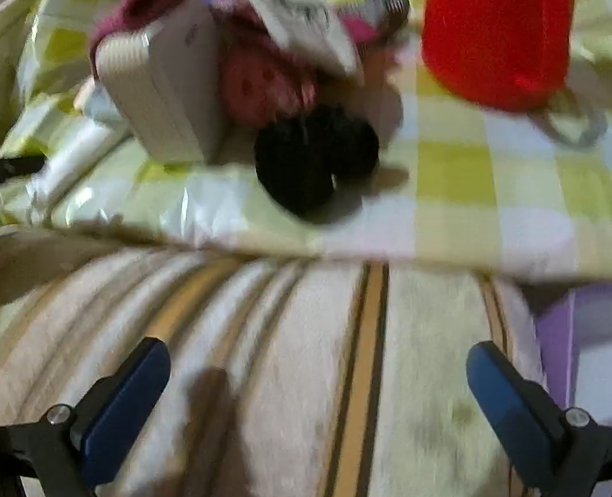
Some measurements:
- the striped cushion at (x=256, y=397) vs the red jug at (x=498, y=5) nearer: striped cushion
- nearer item, the surface at (x=109, y=314) vs the surface at (x=182, y=172): surface at (x=109, y=314)
- the surface at (x=90, y=305) depth (from camera) (inches): 6.1
- farthest of the surface at (x=590, y=57) and the surface at (x=234, y=249): surface at (x=590, y=57)
- d(the striped cushion at (x=256, y=397), the red jug at (x=498, y=5)) (inches): 10.8
- viewer distance to the surface at (x=465, y=85) (inches): 9.8
